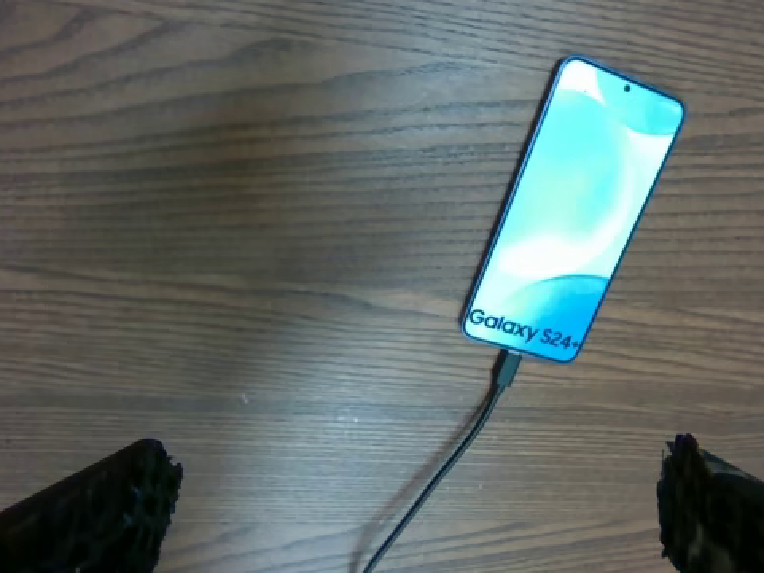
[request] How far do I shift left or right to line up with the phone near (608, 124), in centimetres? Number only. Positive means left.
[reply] -9.8
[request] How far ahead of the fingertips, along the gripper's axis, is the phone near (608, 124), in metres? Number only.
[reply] 0.214
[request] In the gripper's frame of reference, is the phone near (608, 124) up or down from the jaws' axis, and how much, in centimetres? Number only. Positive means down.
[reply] -3.0
